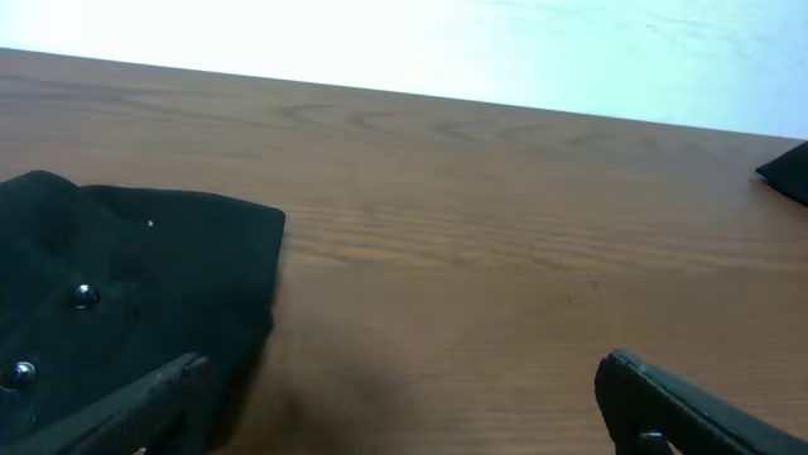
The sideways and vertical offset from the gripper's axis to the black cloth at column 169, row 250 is 135 mm to the left and 42 mm down.
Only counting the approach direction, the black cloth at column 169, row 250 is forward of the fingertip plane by 133 mm.
